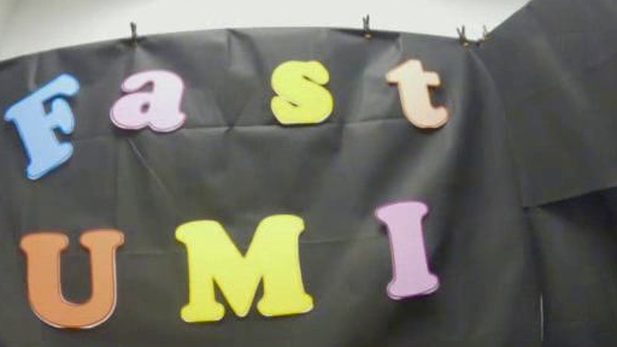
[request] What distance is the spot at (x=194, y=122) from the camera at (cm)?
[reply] 117.0
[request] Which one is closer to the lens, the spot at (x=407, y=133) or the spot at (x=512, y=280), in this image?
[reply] spot at (x=512, y=280)
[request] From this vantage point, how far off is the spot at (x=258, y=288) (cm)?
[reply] 97.3
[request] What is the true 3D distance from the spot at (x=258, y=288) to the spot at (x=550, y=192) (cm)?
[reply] 93.1
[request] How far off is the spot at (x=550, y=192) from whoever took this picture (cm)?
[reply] 106.1
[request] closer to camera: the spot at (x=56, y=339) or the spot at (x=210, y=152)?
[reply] spot at (x=56, y=339)
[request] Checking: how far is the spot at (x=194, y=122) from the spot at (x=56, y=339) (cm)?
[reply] 82.8
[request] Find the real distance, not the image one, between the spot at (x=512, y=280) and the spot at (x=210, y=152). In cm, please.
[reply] 101.5
